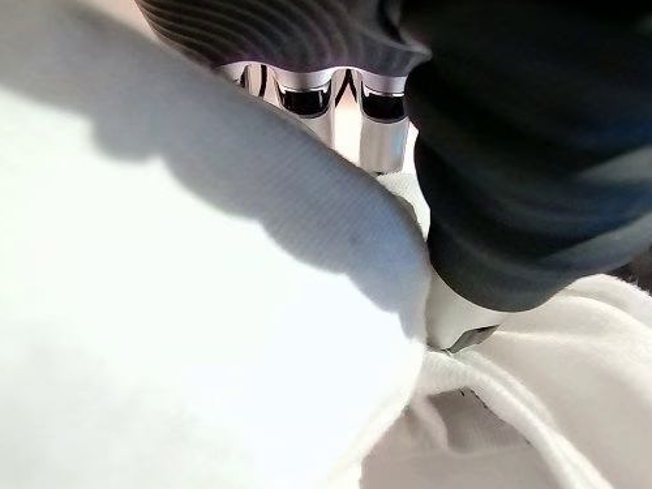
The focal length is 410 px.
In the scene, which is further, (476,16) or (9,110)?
(9,110)

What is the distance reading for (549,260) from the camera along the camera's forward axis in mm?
64

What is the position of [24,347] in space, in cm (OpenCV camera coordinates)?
(-4.7, 1.6, 6.4)

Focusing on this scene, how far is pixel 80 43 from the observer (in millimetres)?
75

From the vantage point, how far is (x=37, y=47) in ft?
0.24

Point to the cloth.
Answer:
(145, 338)

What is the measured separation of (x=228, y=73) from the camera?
0.10 meters

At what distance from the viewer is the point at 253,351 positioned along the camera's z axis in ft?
0.24

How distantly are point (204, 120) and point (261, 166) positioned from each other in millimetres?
13

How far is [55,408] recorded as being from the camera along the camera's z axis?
0.208ft

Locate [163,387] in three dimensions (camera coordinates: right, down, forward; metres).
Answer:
(-0.027, 0.024, 0.067)

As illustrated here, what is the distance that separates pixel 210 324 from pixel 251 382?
13mm

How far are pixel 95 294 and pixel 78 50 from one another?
0.139ft

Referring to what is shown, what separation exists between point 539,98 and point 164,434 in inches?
2.92

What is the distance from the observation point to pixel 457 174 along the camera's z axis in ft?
0.21

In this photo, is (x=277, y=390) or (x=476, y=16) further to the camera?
(x=277, y=390)

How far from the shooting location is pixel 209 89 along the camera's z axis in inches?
3.22
